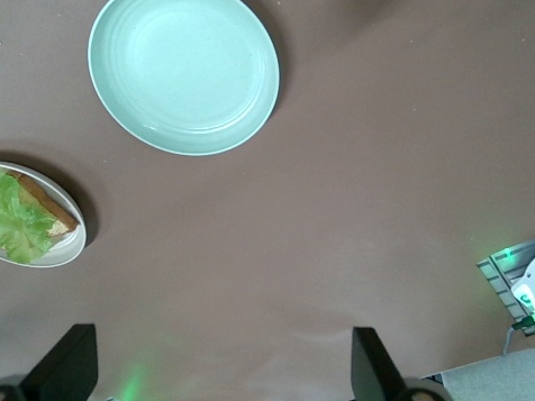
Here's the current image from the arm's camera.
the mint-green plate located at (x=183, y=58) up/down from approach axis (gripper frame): 15.1 centimeters up.
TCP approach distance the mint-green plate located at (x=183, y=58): 31.9 centimeters.
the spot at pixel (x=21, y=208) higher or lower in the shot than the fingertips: Higher.
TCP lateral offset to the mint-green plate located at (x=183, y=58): 6.5 centimeters left.
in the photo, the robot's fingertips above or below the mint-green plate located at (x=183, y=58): Below.
